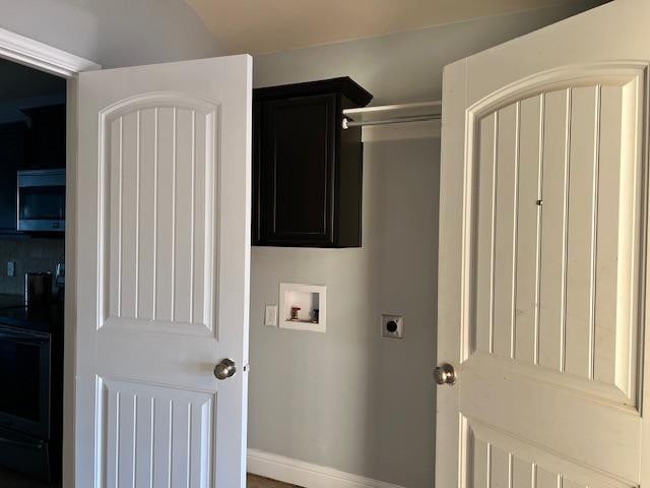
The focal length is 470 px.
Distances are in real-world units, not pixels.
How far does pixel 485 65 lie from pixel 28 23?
1.63m

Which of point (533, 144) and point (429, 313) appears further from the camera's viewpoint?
point (429, 313)

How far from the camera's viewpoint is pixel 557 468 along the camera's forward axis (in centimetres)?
131

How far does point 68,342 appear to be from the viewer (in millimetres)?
2021

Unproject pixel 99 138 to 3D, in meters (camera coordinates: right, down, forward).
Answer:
(-0.90, -0.42, 1.85)

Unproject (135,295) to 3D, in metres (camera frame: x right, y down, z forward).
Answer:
(-0.74, 0.20, 1.81)

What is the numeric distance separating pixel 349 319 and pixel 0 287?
3.04 metres

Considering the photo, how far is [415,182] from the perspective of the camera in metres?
2.27

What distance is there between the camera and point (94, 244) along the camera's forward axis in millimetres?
1858

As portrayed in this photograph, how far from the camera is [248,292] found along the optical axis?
1.69 m

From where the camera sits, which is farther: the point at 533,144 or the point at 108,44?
the point at 108,44

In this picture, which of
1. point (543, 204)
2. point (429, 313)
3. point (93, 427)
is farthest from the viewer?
point (429, 313)

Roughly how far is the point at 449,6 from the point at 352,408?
1.99 metres

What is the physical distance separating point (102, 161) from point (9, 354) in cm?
164

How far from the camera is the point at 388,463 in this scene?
2.36m

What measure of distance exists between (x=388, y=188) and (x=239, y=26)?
1.17 metres

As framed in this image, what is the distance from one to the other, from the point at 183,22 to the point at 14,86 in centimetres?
172

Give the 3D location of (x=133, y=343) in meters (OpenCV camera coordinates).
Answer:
(-0.74, 0.38, 1.82)

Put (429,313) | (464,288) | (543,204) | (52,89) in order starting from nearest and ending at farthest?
(543,204) → (464,288) → (429,313) → (52,89)

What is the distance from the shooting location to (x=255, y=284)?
269cm

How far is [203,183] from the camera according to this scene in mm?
1704

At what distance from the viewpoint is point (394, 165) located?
2318mm

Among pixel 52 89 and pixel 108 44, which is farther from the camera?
pixel 52 89
